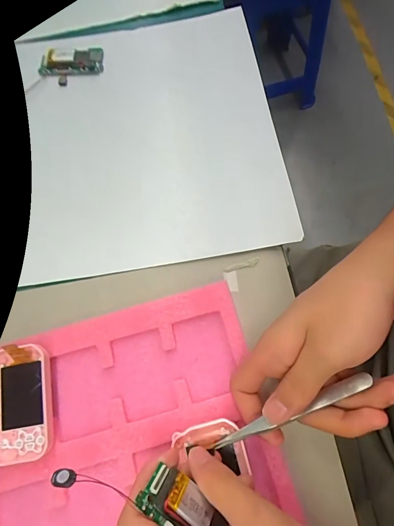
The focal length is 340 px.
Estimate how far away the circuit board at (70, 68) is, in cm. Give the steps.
Edge pixels: (38, 68), (103, 67)
Real span ≈ 7.7 cm
Span in pixels = √((103 - 38)² + (68 - 67)²) = 65 px
Depth = focal length × real span / span in pixels = 340 × 7.7 / 65 = 40.3 cm
